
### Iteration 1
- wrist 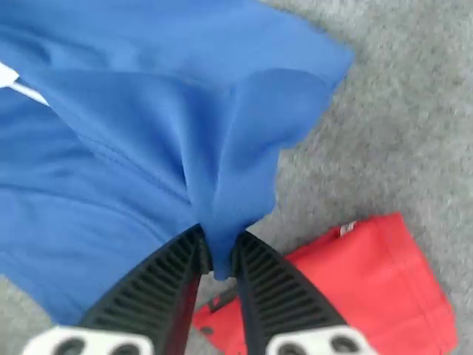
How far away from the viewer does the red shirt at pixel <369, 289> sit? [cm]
24.2 centimetres


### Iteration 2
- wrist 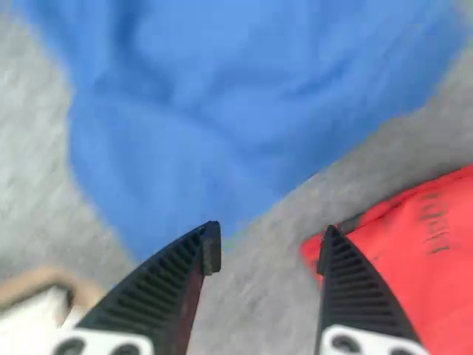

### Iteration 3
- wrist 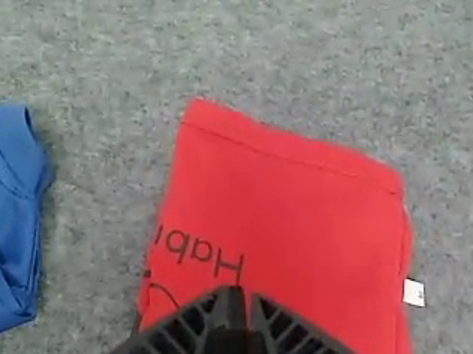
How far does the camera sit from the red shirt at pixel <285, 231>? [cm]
38.4 centimetres

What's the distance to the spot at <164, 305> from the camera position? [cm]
35.1 centimetres

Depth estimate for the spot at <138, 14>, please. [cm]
45.2 centimetres

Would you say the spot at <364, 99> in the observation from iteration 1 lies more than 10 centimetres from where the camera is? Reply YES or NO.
YES

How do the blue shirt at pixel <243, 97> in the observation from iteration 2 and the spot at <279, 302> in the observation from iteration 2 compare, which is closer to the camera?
the blue shirt at pixel <243, 97> in the observation from iteration 2

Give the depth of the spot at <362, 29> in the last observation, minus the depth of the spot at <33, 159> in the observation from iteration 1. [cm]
31.1 centimetres

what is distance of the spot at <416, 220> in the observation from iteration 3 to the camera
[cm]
44.1 centimetres

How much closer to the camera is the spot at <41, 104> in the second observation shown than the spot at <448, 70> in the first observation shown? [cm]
4.3 centimetres

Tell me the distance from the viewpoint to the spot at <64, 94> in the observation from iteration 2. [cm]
18.5 centimetres

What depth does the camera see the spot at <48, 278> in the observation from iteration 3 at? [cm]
35.8 centimetres

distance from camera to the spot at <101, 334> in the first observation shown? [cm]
7.3 centimetres

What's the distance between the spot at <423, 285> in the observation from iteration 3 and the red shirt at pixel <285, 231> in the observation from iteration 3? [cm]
10.5 centimetres

